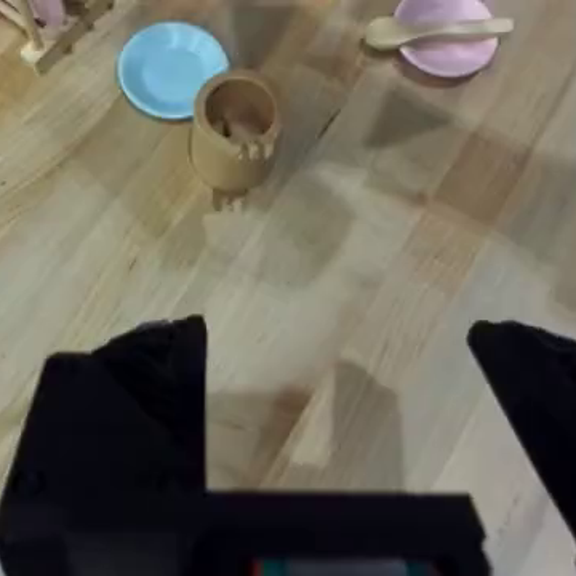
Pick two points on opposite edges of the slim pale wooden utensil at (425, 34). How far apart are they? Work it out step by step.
Physical size: about 10.7 cm
Opposite edges: (365, 34), (506, 34)
Size in the image = 506 - 365 = 141 px
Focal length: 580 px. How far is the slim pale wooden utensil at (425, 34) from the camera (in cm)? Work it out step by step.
Depth = focal length * physical size / size in the image = 580 * 10.7 / 141 = 44.0 cm
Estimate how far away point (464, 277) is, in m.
0.395
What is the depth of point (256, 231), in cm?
39.8
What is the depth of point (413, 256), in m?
0.397
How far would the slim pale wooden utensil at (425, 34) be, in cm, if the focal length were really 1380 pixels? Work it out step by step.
Depth = focal length * physical size / size in the image = 1380 * 10.7 / 141 = 104.7 cm
